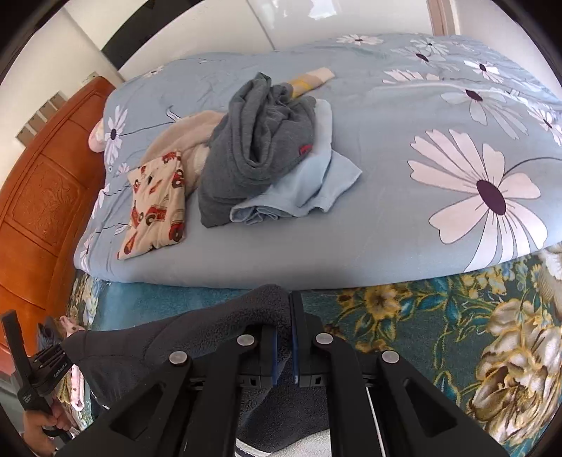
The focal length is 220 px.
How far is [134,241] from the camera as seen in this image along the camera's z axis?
351mm

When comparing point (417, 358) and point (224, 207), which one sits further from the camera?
point (224, 207)

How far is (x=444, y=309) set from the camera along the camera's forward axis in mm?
176

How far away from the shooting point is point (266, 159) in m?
0.189

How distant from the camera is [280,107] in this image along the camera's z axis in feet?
0.803

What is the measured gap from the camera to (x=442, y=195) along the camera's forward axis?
0.184 m

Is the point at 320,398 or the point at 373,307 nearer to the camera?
the point at 320,398

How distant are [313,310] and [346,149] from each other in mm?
214

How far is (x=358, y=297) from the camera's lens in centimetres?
22.6

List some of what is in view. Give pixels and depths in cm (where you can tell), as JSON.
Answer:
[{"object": "light blue flowered duvet", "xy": [403, 229], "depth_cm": 19.4}, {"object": "crumpled grey sweater", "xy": [252, 147], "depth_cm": 20.2}, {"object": "fleece", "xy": [196, 337]}, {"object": "pale blue garment", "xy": [309, 186], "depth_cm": 23.4}]

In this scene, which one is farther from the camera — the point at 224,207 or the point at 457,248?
the point at 224,207

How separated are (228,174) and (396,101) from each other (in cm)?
31.0

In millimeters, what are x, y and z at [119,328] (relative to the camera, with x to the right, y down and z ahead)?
(-385, 208, 378)

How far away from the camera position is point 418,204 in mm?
195

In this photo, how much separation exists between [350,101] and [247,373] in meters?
0.415

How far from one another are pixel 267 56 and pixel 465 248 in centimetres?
104.2

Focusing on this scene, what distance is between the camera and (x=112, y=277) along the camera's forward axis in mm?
413

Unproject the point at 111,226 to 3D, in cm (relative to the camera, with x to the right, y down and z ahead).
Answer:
(-49.5, -4.4, 48.9)
